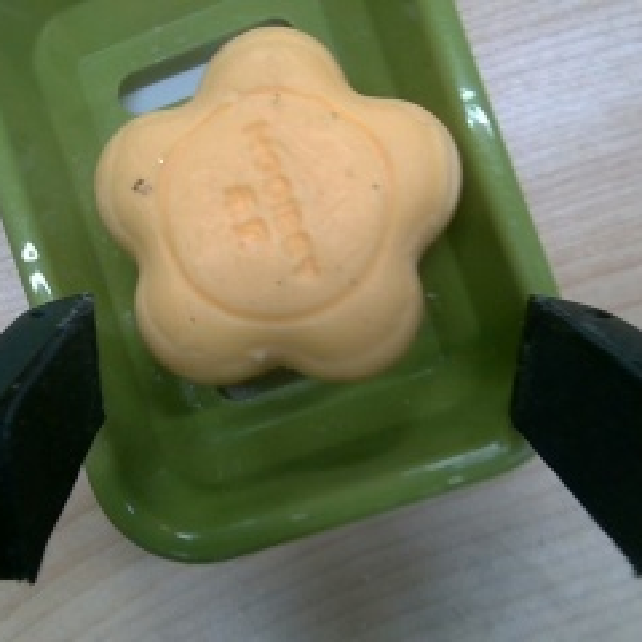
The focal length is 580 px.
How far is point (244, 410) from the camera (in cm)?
13.5
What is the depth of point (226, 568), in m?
0.14
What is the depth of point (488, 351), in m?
0.11
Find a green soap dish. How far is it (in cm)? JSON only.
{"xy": [231, 469], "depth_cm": 13.0}
